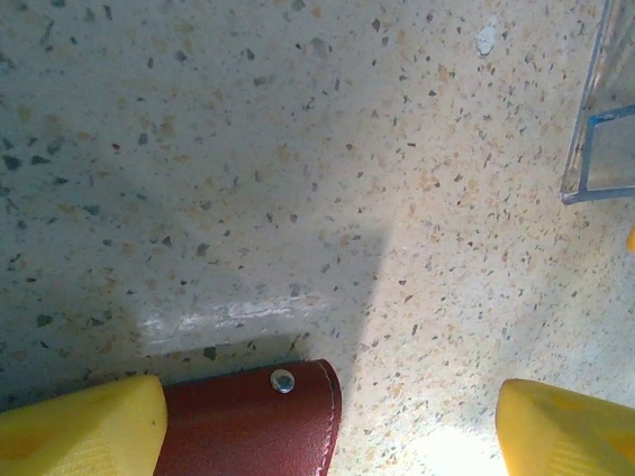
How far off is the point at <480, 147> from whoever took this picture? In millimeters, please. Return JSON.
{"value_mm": 139}
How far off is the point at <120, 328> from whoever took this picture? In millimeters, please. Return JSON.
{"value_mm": 98}
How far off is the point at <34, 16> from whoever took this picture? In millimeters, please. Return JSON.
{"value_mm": 73}
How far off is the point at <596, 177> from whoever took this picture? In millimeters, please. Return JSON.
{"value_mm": 182}
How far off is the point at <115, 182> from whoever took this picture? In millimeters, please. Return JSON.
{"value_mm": 88}
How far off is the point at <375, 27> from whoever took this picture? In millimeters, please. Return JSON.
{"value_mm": 106}
